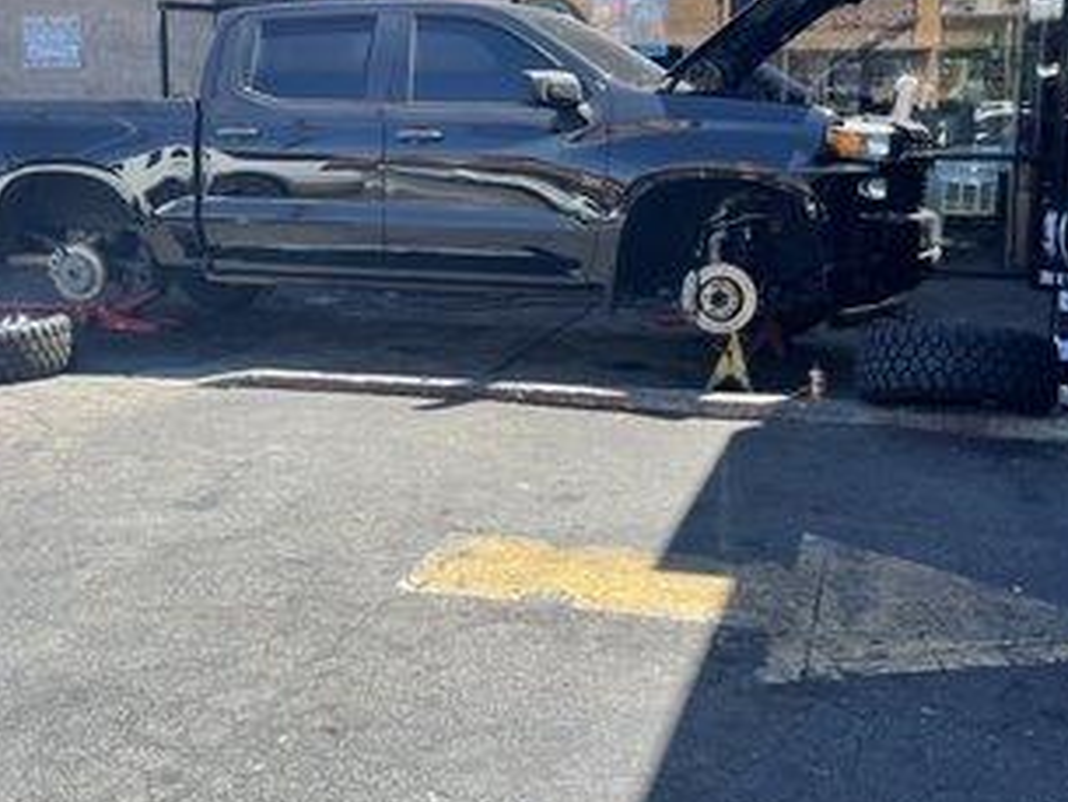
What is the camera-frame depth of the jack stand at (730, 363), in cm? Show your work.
Opposite edges: (735, 333), (735, 391)
Physical span across the view: about 30.0 cm
Apparent span = 391 - 333 = 58 px
Focal length: about 1520 px
Distance from the camera = focal length * physical span / apparent span = 1520 * 30.0 / 58 = 786.2 cm
